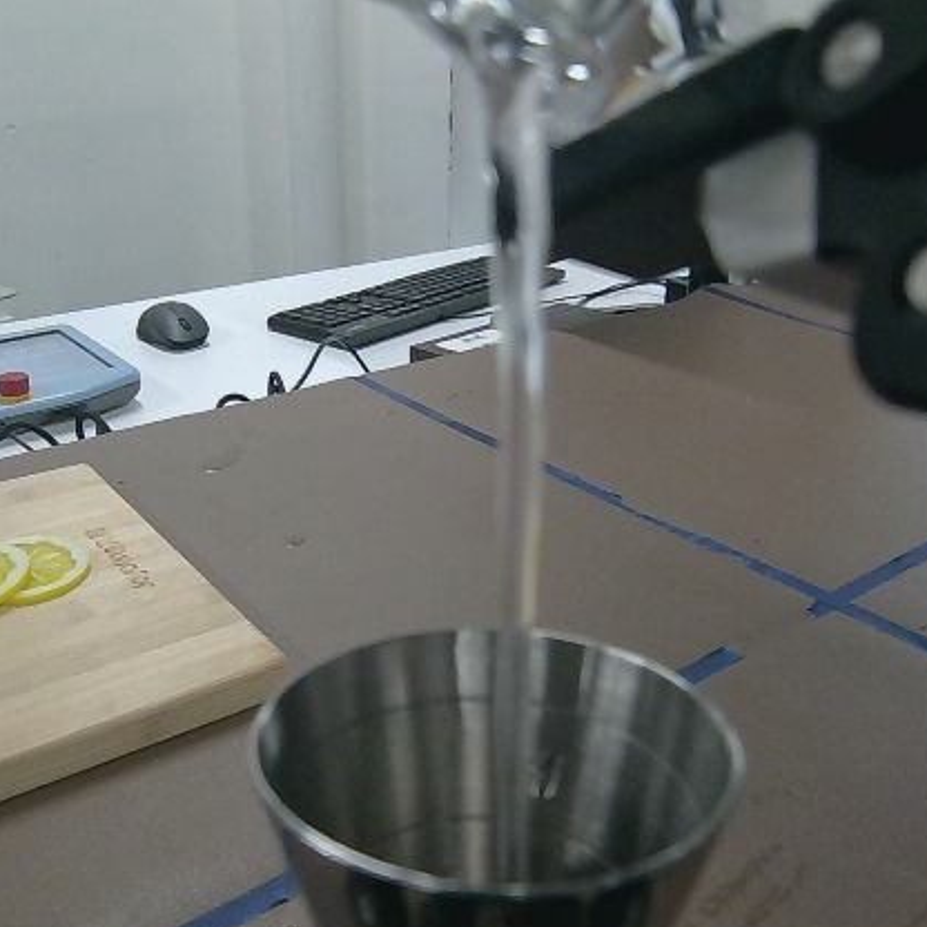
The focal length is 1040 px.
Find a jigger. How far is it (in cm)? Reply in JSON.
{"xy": [393, 769], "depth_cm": 12.9}
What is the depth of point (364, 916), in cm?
8.9
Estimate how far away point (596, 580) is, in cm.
49.7
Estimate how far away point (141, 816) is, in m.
0.35
